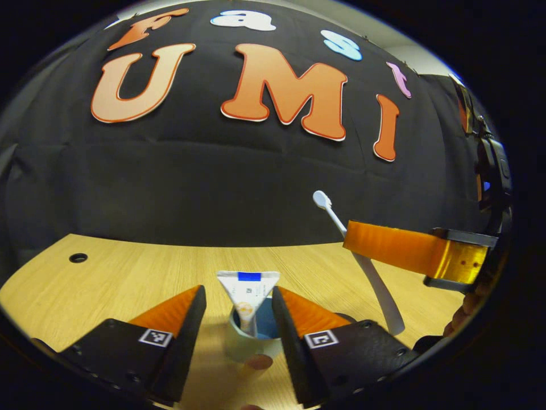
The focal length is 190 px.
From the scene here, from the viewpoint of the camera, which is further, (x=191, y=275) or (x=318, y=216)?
(x=318, y=216)

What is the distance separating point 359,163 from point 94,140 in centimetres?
81.9

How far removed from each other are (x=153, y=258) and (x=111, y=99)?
1.726 feet

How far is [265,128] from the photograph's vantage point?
43.7 cm

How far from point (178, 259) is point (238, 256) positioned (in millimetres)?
164

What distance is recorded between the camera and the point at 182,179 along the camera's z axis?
0.410 metres

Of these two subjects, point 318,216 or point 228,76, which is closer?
point 228,76

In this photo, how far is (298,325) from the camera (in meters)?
0.087

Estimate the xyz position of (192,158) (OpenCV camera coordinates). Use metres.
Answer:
(-0.194, -0.135, 0.403)

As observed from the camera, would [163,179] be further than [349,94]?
No

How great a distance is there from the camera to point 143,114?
32.0cm

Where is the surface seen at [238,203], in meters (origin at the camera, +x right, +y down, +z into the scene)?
(-0.091, -0.006, 0.479)

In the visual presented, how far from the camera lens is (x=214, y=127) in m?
0.397

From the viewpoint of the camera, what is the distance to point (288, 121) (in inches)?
17.65

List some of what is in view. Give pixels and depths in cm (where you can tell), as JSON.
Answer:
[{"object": "white crimped tube", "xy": [248, 293], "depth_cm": 12.8}, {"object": "pale cup", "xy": [250, 341]}, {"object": "light wood-grain worktop", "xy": [112, 278], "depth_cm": 23.8}]

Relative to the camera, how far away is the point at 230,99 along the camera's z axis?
1.260ft

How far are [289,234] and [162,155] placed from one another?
1.481 feet

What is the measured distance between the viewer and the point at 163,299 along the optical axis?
0.802ft
